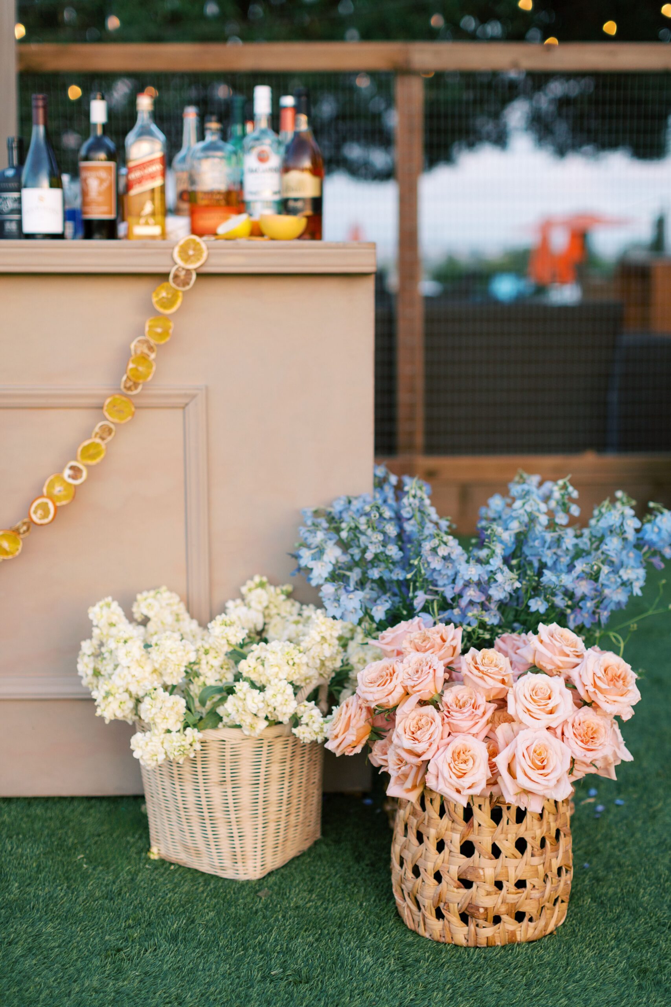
(1) Quick one: depth of the open weave basket at (480, 870)? No need to be exact.
Solution: Roughly 2.2 m.
(2) Quick one: depth of the bottle with red label at (145, 174)? No need to be exact.
Solution: Roughly 2.6 m.
(3) Quick one: depth of the wine bottle at (99, 175)? No need to be exact.
Solution: Roughly 2.6 m.
(4) Quick one: depth of the liquor bottle at (304, 172)? No need to be exact.
Solution: Roughly 2.6 m.
(5) Quick one: depth of the white flower arrangement? No need to be exact.
Solution: Roughly 2.4 m.
